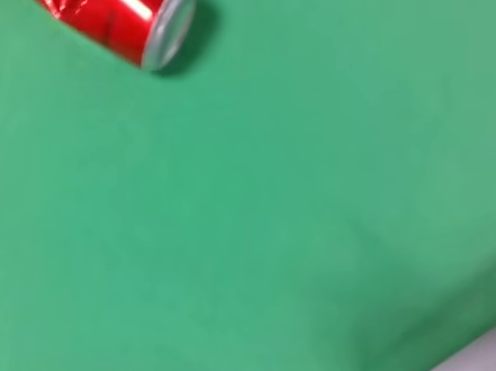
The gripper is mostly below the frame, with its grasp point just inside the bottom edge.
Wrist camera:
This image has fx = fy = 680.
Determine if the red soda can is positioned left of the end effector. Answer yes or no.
Yes.
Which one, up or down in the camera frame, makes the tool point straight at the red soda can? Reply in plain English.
To point right at the red soda can, the image-frame shift for the gripper is up.
